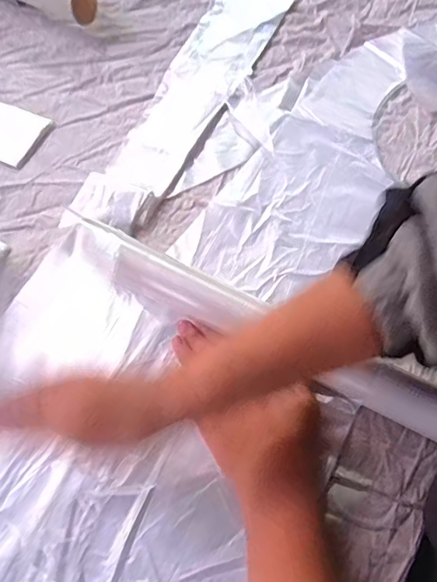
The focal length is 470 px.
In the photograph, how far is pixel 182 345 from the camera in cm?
39.5

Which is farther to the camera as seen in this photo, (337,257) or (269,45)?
(269,45)

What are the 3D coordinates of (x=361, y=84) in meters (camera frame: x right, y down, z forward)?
(0.152, -0.213, 0.498)

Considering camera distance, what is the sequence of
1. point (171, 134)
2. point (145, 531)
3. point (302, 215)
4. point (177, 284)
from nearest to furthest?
1. point (145, 531)
2. point (177, 284)
3. point (302, 215)
4. point (171, 134)

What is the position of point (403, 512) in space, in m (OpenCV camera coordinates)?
(0.140, 0.168, 0.325)

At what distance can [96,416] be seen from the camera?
0.259 meters

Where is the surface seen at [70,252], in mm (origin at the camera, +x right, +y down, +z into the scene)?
(-124, -30, 432)

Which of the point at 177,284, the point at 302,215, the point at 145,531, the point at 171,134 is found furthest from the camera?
the point at 171,134

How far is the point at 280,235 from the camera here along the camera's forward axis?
1.436 ft

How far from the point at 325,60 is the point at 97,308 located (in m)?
0.357

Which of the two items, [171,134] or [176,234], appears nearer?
[176,234]

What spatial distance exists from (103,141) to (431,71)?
345 mm

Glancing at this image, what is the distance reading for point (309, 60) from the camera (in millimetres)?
525

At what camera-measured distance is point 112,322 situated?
16.55 inches

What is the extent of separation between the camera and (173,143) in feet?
1.629

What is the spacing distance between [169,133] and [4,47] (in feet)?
0.760

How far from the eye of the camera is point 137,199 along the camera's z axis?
1.500 ft

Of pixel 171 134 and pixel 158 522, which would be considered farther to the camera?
pixel 171 134

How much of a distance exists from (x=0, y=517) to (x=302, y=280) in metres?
0.299

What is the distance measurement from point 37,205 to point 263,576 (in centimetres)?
38.4

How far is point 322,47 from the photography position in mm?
531

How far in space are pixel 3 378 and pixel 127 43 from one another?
38.8cm

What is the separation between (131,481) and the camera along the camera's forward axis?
1.159ft
